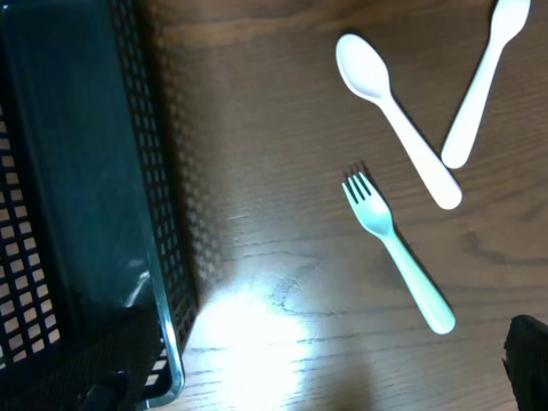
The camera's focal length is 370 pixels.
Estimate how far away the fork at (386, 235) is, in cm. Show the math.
Physical span ≈ 15.8 cm
Endpoints: (350, 176), (446, 332)
Span in the image = √((446 − 350)² + (332 − 176)²) = 183 px
Distance = focal length × physical span ÷ span in the image = 370 × 15.8 ÷ 183 = 31.9 cm
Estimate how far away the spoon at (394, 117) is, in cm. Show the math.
Physical span ≈ 15.9 cm
Endpoints: (341, 38), (454, 207)
Span in the image = √((454 − 341)² + (207 − 38)²) = 203 px
Distance = focal length × physical span ÷ span in the image = 370 × 15.9 ÷ 203 = 29.0 cm
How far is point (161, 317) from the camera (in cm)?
22.0
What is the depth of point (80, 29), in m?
0.273
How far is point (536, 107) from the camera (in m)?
0.301
